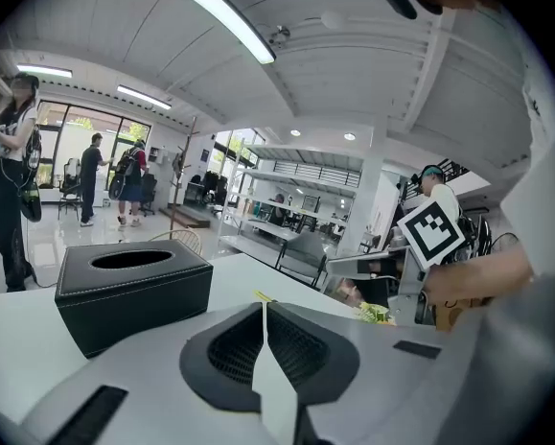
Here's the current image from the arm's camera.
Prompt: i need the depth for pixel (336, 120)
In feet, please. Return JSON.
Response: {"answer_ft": 7}

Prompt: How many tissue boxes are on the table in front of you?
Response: One.

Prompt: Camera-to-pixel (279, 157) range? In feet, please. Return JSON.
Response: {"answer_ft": 8}

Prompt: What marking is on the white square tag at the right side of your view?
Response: It has a black-and-white blocky pattern, like a fiducial marker.

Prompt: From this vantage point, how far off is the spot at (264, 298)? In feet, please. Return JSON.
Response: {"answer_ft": 1}

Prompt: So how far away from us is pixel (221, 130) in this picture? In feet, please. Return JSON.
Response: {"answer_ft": 12}

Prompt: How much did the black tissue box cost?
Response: I can't tell from the photo.

